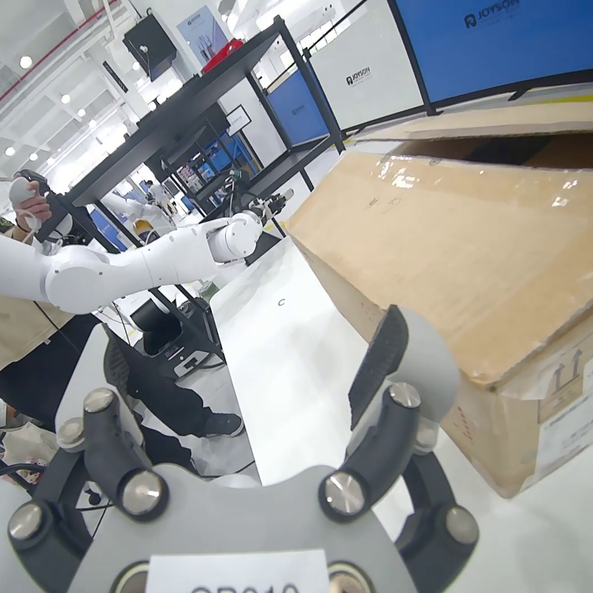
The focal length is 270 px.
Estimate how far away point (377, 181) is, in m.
0.244
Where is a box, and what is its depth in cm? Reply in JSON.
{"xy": [490, 225], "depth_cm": 14.0}
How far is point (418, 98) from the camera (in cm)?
240.2
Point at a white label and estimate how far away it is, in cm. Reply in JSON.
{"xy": [276, 571], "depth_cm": 4.7}
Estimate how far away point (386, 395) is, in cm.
7.5
